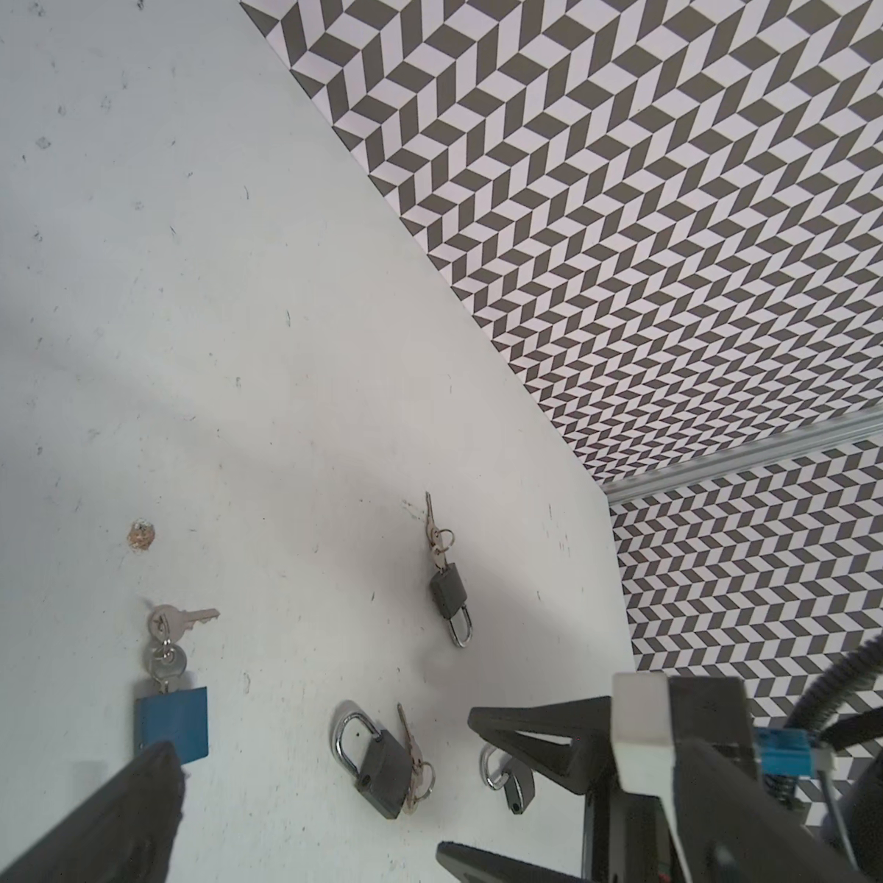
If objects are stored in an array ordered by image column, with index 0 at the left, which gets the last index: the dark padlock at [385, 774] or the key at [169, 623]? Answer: The dark padlock
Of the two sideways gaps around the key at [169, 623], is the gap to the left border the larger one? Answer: No
